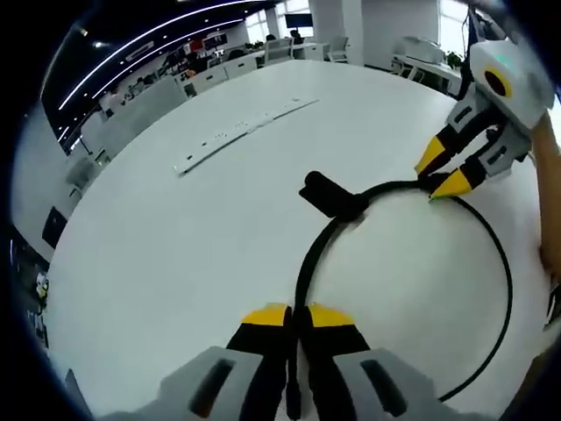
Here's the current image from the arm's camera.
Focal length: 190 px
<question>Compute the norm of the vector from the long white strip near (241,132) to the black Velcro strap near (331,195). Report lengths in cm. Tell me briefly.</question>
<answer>Somewhere around 19.6 cm.</answer>
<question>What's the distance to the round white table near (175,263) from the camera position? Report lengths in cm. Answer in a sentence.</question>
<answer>It's about 15.5 cm away.</answer>
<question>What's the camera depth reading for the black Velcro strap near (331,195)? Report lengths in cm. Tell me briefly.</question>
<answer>About 17.3 cm.</answer>
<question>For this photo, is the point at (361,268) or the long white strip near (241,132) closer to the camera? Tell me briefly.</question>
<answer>The point at (361,268), by the look of it.</answer>
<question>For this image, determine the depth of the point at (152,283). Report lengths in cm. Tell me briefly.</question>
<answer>14.5 cm, roughly.</answer>
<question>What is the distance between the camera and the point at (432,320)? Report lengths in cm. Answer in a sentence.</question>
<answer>The depth is 9.5 cm.</answer>
